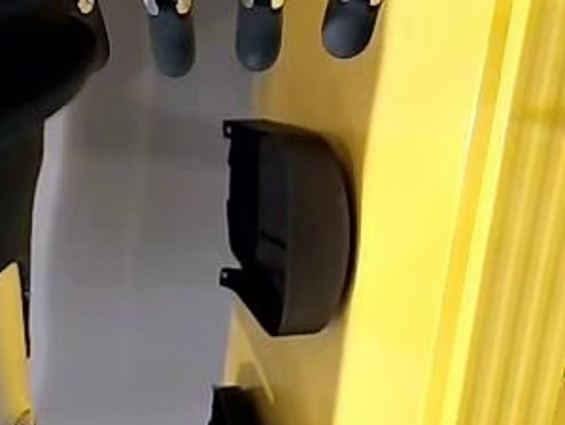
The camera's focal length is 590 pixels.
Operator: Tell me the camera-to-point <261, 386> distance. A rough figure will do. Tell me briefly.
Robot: Roughly 48 centimeters from the viewpoint.
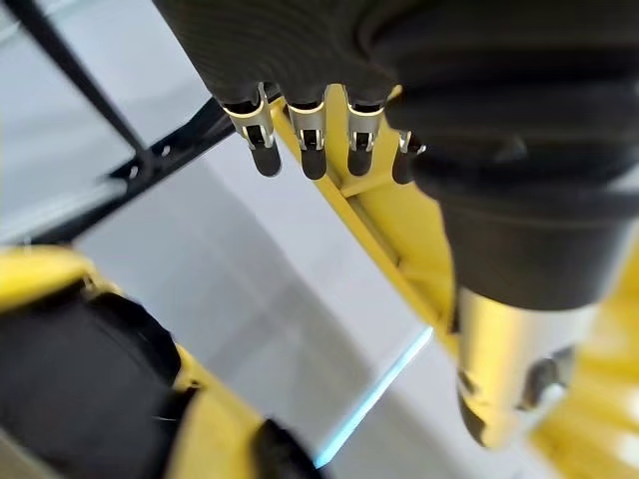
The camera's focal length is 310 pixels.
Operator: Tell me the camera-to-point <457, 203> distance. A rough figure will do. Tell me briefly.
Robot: Roughly 6 centimeters from the viewpoint.
